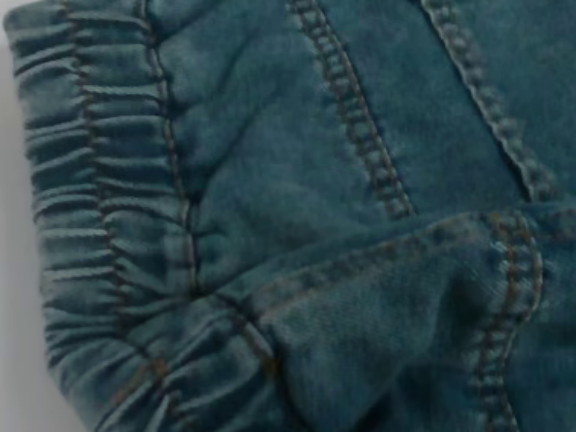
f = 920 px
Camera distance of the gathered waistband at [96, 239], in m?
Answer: 0.281
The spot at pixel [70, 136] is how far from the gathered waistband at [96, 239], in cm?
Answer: 3.6
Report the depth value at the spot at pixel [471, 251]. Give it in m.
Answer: 0.277
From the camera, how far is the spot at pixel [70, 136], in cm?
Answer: 29.3
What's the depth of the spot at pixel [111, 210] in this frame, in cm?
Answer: 28.6
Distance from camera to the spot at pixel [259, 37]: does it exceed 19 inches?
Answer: No
